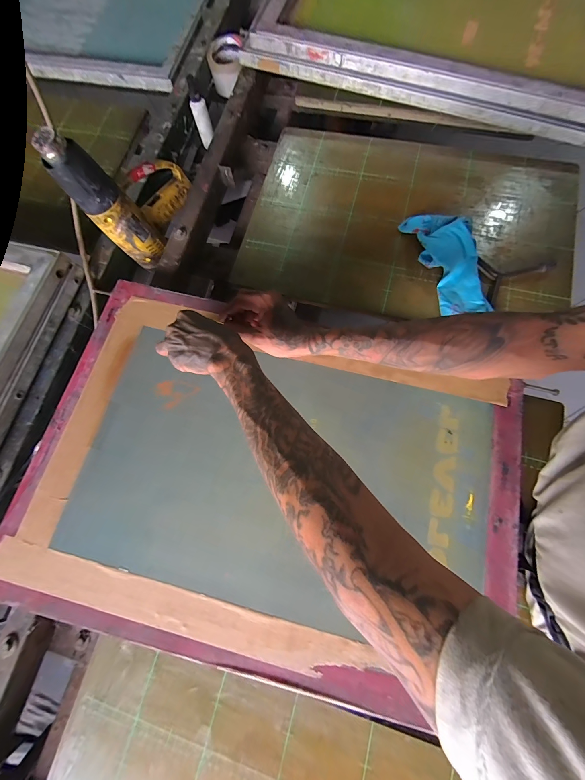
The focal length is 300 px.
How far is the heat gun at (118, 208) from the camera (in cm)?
49.7
